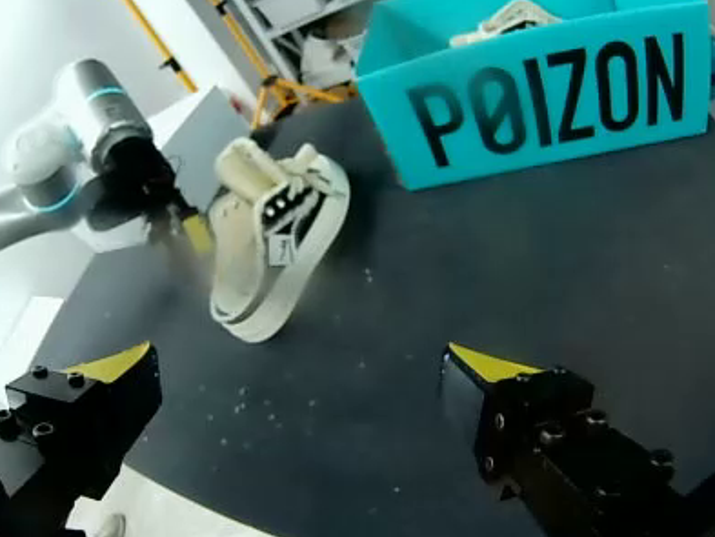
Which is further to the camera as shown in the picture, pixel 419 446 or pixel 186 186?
pixel 186 186

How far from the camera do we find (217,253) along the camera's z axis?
0.408 metres

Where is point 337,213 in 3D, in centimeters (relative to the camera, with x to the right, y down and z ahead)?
(-2.3, -6.4, 44.6)

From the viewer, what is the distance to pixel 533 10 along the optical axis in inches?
15.59

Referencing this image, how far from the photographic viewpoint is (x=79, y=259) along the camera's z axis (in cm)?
142.5

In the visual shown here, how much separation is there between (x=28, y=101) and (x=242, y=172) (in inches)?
65.18

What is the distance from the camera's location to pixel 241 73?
2.203 metres

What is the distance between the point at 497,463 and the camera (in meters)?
0.079

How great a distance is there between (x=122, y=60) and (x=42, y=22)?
0.551m

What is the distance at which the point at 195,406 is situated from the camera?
37.9 cm

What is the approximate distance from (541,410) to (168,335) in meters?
0.502

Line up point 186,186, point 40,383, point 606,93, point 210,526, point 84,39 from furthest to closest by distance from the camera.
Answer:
point 84,39
point 210,526
point 186,186
point 606,93
point 40,383

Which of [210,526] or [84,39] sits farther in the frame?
[84,39]

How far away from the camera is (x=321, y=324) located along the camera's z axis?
385 mm

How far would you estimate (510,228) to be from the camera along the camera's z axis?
1.170 feet

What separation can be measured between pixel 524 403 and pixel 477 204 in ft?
1.131

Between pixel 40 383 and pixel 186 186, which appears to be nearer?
pixel 40 383

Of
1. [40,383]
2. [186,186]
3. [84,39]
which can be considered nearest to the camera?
[40,383]

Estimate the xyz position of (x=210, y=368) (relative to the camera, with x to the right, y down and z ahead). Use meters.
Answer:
(-0.164, 0.119, 0.408)

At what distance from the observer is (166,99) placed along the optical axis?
6.236ft

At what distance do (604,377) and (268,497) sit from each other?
28.5 centimetres

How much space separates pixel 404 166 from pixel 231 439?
1.125 ft

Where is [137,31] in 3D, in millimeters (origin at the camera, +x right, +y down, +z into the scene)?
(-1275, -1381, 1677)
